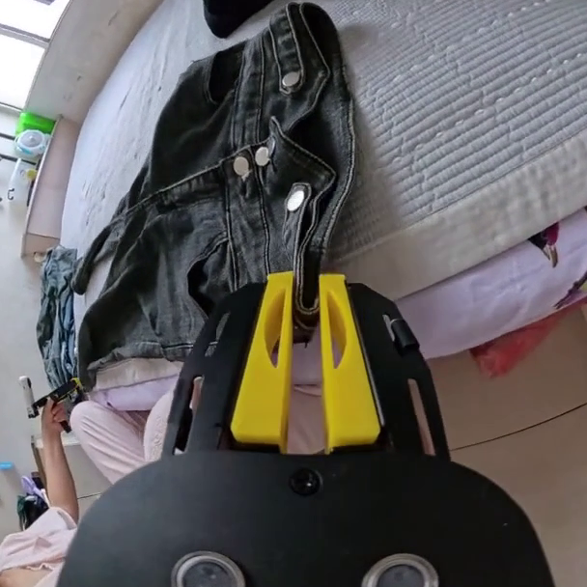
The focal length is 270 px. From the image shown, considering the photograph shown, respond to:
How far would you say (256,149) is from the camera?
0.788ft

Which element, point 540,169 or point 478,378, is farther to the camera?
point 478,378

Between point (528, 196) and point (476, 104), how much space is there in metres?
0.08

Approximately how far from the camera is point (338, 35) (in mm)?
209

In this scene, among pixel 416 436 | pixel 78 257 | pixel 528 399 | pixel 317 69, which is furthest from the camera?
pixel 78 257

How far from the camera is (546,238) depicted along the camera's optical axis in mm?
127

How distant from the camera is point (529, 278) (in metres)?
0.14

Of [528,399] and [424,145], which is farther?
[528,399]

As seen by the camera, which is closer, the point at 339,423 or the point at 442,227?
the point at 339,423

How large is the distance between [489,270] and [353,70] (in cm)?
21.7

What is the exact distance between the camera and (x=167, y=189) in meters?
0.32

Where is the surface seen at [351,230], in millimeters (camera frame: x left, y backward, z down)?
(-46, -208, -50)

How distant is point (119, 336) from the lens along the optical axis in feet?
1.51

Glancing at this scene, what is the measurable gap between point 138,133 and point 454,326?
791 millimetres

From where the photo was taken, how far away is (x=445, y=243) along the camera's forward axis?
6.59 inches

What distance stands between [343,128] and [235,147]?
120 mm

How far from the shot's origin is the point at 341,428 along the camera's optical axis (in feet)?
0.20

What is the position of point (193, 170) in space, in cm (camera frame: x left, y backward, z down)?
(12.6, -30.1, -14.9)

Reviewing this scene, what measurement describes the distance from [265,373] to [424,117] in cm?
21.1

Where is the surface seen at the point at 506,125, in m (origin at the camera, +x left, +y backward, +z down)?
(-0.150, -0.129, -0.116)

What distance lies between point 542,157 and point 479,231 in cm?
7.2

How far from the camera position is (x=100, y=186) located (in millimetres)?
749

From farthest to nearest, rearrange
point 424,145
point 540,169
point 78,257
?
point 78,257, point 424,145, point 540,169
